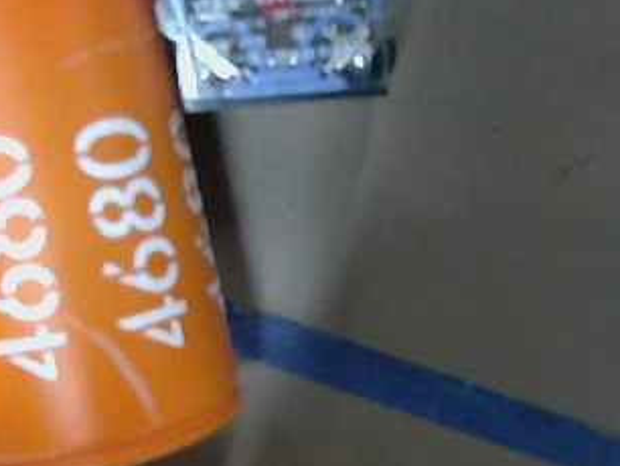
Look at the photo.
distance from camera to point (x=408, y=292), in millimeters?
about 175 millimeters
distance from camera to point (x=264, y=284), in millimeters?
about 175 millimeters
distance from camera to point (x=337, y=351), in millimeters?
about 176 millimeters
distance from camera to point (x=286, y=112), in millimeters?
about 172 millimeters
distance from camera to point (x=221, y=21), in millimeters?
about 144 millimeters
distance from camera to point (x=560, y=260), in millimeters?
about 175 millimeters
